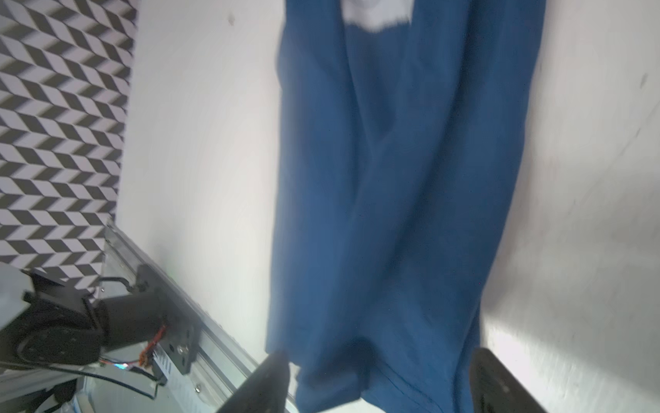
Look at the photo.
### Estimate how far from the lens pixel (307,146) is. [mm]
approx. 202 mm

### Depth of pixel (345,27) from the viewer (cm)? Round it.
approx. 19 cm

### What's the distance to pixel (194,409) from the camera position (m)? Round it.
approx. 0.33 m

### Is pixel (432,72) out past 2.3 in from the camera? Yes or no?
yes

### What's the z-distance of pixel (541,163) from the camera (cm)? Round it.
approx. 13 cm

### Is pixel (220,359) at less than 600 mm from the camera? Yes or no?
yes

